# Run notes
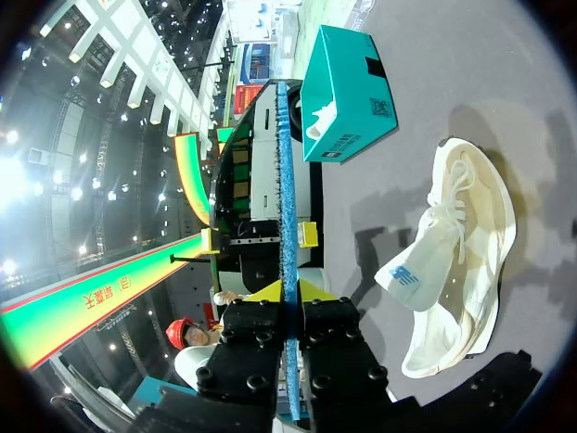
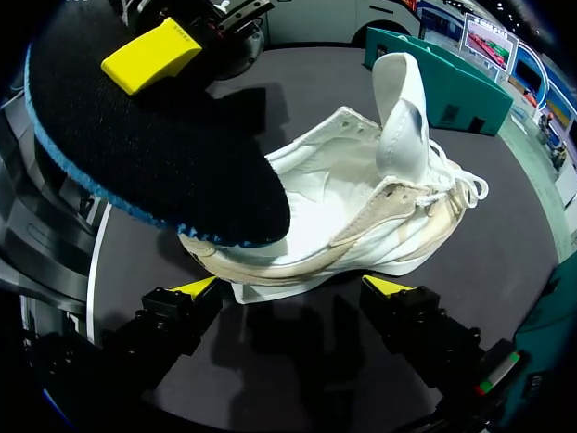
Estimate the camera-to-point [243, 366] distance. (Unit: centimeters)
13.9 cm
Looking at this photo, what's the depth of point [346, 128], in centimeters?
11.7 cm
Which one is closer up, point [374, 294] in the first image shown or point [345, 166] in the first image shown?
point [374, 294] in the first image shown
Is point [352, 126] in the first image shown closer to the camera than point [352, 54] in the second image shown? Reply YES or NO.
YES
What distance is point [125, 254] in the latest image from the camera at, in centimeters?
20.4 cm
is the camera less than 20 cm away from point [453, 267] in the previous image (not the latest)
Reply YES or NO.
YES
